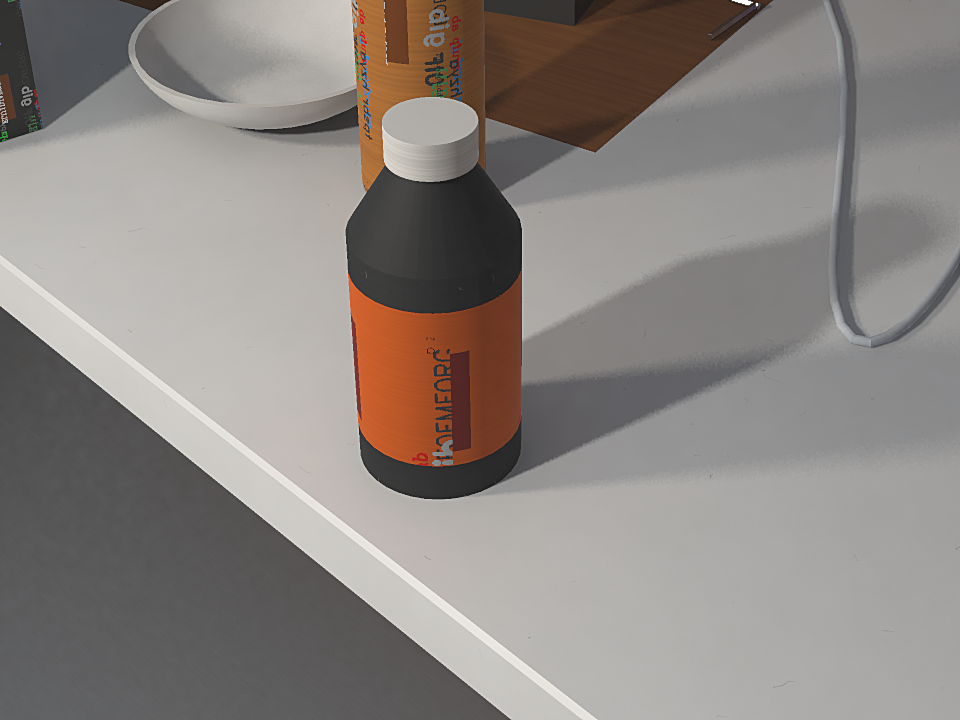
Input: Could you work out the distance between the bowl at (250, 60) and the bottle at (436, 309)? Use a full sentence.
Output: A straight line from the bowl at (250, 60) to the bottle at (436, 309) would be 13 inches long.
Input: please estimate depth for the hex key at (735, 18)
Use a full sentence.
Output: Measured from the camera, the hex key at (735, 18) is 35 inches away.
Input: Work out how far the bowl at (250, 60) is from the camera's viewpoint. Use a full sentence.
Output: From the viewpoint of this photo, the bowl at (250, 60) is 34 inches away.
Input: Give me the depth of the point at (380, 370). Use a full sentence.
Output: From the lens, the point at (380, 370) is about 23 inches away.
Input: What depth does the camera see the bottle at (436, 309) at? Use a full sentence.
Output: From where the picture was taken, the bottle at (436, 309) is about 22 inches away.
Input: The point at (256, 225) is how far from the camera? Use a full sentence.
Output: The estimated depth of the point at (256, 225) from the camera is 30 inches.
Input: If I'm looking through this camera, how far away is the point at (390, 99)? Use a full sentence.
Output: From the lens, the point at (390, 99) is about 29 inches away.
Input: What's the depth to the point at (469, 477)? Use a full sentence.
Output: The scene depth at the point at (469, 477) is 24 inches.
